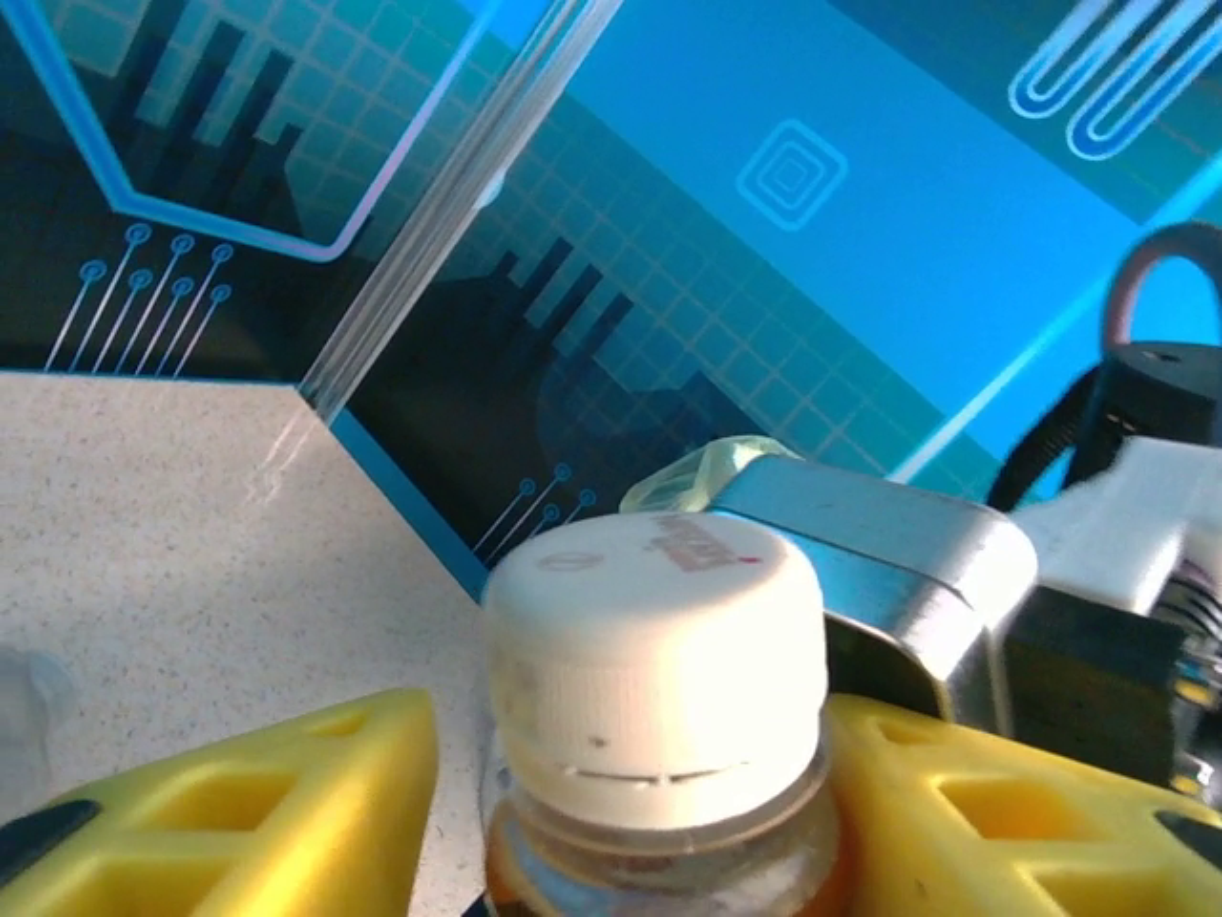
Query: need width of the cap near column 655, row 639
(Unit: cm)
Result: 3.2 centimetres
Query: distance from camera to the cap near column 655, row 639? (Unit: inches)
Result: 2.4 inches
